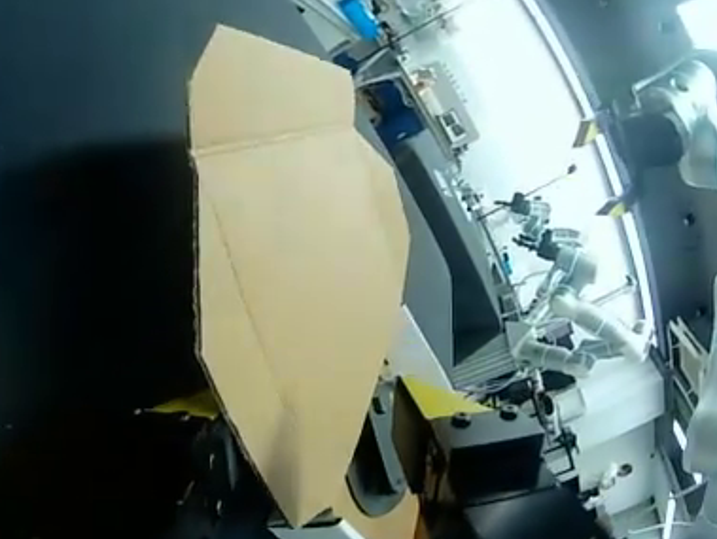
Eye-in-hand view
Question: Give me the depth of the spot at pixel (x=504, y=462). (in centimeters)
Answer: Roughly 8.0 centimeters.

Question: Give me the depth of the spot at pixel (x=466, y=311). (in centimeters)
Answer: Roughly 132.7 centimeters.

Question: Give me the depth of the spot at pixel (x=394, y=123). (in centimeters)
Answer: Roughly 411.1 centimeters.

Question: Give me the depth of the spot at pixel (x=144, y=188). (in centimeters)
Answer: Roughly 17.1 centimeters.

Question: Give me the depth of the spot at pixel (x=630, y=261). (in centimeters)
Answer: Roughly 439.2 centimeters.

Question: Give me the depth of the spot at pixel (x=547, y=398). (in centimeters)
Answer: Roughly 197.4 centimeters.

